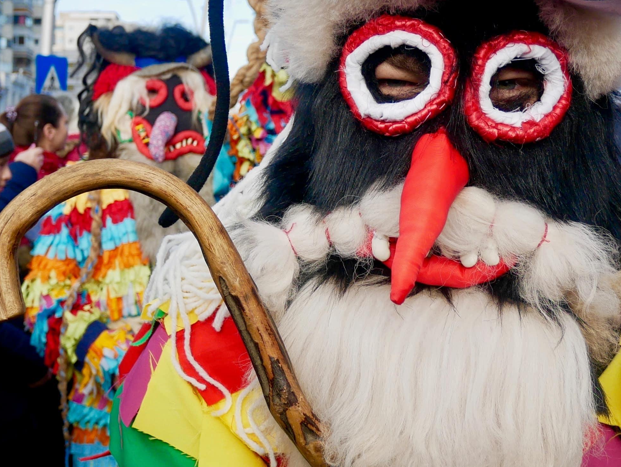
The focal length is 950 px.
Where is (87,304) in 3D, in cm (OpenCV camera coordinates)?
(-72, 23, 319)

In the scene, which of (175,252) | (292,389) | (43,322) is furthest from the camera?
(43,322)

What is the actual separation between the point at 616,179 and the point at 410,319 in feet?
1.44

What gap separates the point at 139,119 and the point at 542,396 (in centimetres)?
252

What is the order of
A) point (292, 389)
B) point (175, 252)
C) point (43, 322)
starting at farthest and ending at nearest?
point (43, 322), point (175, 252), point (292, 389)

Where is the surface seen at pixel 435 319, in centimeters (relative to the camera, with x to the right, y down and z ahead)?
(15, 10, 116)

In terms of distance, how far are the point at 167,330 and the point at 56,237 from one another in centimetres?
188

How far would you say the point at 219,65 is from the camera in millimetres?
1289

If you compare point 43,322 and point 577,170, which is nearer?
point 577,170

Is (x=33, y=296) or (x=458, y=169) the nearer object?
(x=458, y=169)

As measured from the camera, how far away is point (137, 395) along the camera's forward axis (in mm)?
1344

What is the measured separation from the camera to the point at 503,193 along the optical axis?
1.23 m

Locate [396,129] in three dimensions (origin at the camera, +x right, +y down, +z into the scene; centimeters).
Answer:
(11, -13, 121)

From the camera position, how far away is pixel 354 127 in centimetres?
127

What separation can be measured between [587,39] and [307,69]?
0.40m

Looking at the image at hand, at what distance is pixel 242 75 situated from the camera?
12.6 feet

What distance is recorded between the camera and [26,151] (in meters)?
5.35

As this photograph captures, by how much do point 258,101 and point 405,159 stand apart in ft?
8.56

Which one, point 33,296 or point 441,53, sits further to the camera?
point 33,296

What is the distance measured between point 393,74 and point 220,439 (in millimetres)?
528

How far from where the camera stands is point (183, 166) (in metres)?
3.52

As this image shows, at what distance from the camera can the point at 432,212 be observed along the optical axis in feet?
3.67

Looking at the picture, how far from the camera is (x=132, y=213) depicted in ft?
10.6
